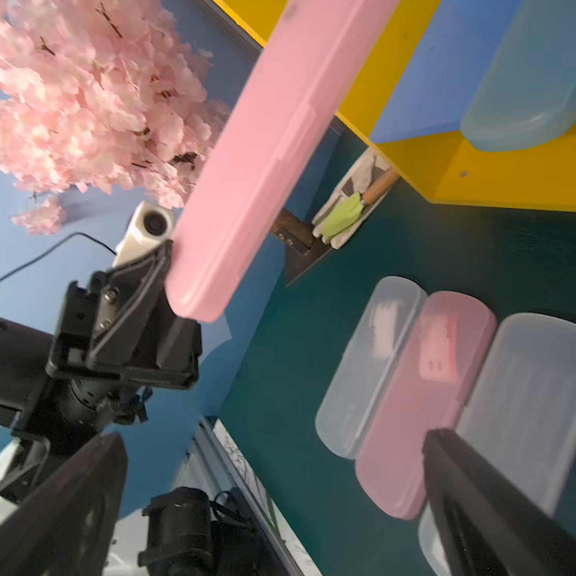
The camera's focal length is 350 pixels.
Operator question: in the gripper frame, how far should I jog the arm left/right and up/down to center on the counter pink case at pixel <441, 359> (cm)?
right: 17.6 cm; down: 16.0 cm
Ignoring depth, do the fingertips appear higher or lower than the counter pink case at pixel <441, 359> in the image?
lower
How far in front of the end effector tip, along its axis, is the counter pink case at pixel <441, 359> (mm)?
roughly 216 mm
